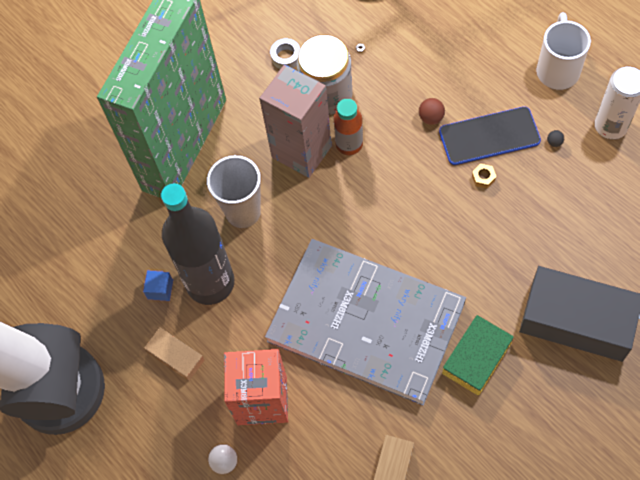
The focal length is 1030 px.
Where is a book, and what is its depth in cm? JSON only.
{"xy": [366, 321], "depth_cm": 150.4}
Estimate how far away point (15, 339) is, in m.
1.331
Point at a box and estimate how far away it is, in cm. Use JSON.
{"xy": [296, 120], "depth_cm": 147.7}
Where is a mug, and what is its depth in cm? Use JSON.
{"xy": [564, 45], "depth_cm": 167.4}
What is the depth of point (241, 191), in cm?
160.6
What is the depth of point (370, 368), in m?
1.475
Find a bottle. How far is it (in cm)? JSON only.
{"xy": [348, 127], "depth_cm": 156.9}
